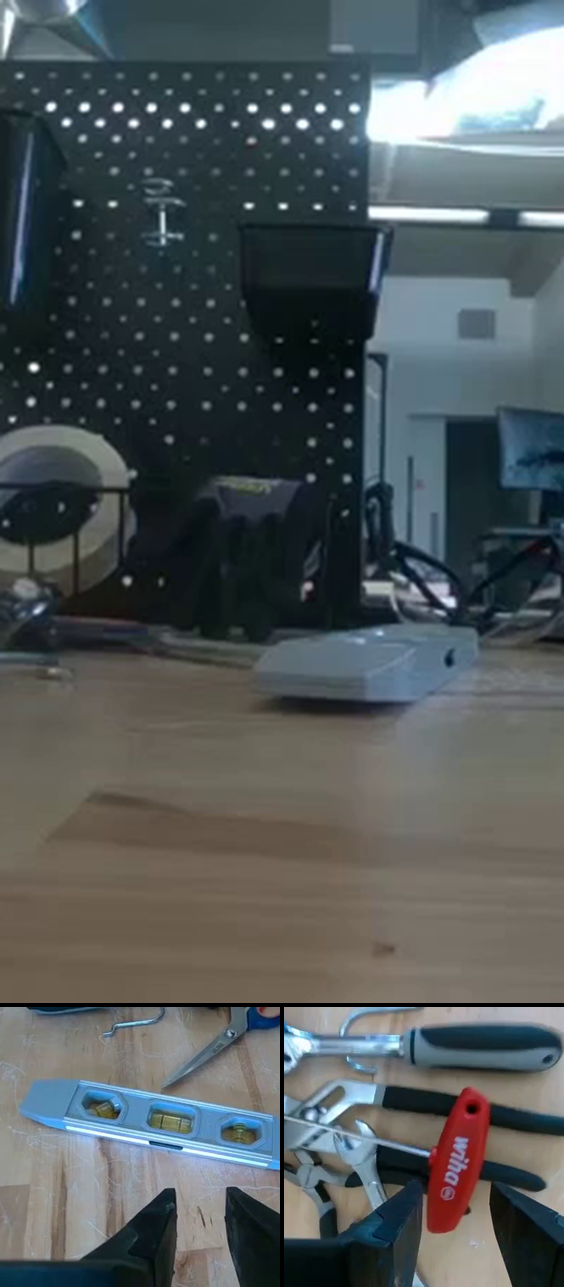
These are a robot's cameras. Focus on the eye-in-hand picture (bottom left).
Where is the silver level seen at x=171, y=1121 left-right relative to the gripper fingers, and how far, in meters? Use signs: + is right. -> -0.013
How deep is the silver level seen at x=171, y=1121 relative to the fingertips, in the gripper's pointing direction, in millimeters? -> 112
